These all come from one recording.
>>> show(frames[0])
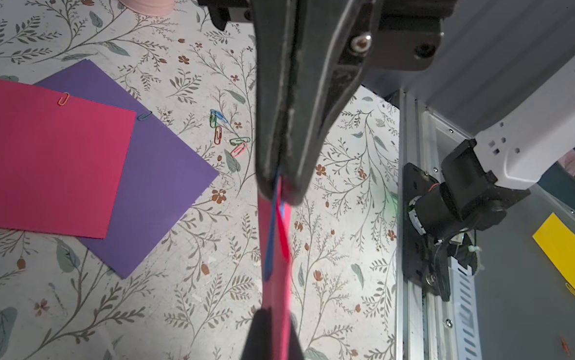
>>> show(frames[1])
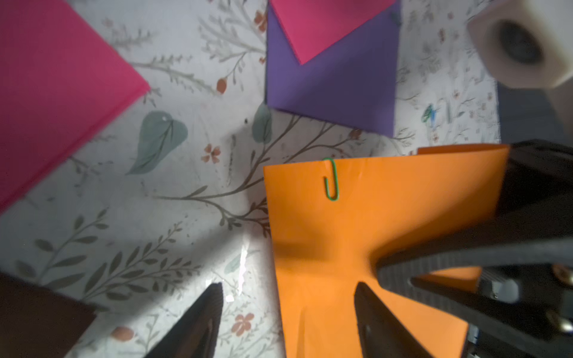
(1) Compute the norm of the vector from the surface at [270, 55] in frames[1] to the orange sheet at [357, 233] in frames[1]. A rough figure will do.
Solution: 0.12 meters
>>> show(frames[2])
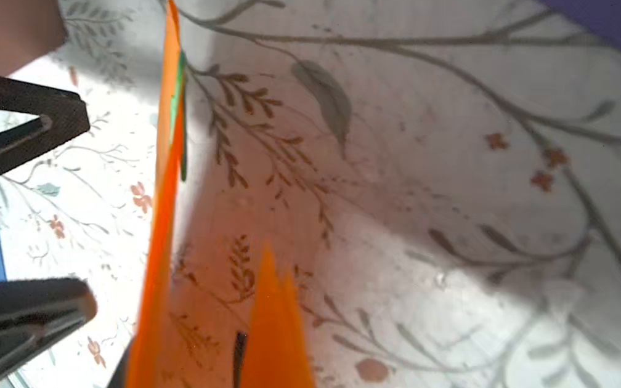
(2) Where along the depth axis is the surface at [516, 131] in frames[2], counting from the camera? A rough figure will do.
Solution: 0.10 meters
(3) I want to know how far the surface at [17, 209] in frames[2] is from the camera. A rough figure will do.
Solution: 0.24 meters
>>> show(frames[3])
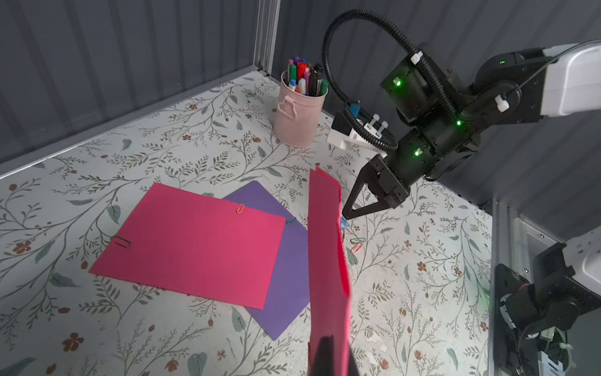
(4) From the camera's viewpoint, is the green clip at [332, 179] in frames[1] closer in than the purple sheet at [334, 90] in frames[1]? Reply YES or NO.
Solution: YES
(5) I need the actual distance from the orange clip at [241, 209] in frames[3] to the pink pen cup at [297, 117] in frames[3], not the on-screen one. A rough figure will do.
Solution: 0.20 meters
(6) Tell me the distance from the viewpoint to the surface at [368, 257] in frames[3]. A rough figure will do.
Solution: 0.44 meters
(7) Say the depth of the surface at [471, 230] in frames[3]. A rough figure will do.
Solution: 0.54 meters
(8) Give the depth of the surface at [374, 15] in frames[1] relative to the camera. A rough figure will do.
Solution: 0.19 meters
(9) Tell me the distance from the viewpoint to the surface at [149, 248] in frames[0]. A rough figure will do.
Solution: 0.32 meters
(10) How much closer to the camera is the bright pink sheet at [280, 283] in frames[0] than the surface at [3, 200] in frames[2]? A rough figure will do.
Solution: 0.17 meters
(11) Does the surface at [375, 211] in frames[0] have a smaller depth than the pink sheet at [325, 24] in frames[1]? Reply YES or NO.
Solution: NO
